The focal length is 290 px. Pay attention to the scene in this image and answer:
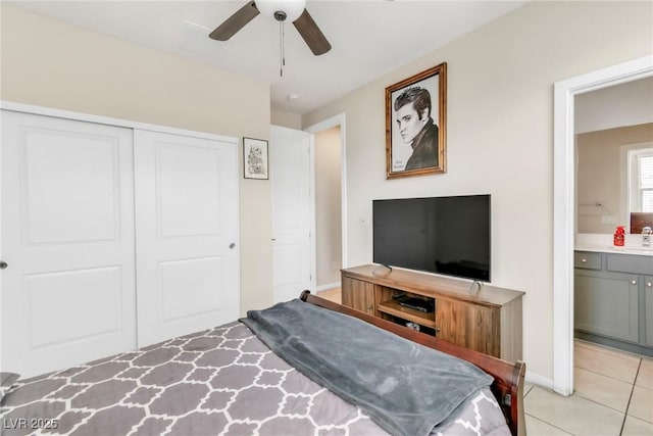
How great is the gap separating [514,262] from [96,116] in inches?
136

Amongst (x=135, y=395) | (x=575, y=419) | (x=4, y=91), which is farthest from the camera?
(x=4, y=91)

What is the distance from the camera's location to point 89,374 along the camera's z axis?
1.23 meters

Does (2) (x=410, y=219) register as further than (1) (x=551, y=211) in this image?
Yes

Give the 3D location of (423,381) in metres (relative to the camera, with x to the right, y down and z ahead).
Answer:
(0.36, 0.60, 1.09)

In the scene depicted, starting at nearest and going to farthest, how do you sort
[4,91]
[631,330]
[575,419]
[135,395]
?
1. [135,395]
2. [575,419]
3. [4,91]
4. [631,330]

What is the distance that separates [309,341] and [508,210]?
1.79 meters

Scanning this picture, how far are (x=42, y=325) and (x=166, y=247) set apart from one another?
97 cm

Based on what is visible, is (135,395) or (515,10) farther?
(515,10)

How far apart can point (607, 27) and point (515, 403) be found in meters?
2.23

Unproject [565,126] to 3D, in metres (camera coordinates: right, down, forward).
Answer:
(1.57, -0.60, 1.93)

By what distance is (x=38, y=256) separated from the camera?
7.04ft

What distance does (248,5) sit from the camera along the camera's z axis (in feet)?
5.28

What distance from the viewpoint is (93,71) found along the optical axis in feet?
7.82

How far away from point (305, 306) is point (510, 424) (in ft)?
3.81

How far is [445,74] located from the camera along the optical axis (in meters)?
2.57

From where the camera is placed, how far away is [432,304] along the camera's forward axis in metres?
2.54

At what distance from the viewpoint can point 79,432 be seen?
2.95 ft

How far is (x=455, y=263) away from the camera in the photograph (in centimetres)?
231

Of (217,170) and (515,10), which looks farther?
(217,170)

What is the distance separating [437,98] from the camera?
2.65 metres

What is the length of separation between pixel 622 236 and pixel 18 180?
16.6 ft

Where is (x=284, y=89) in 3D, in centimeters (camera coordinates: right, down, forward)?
(-50, -152, 348)
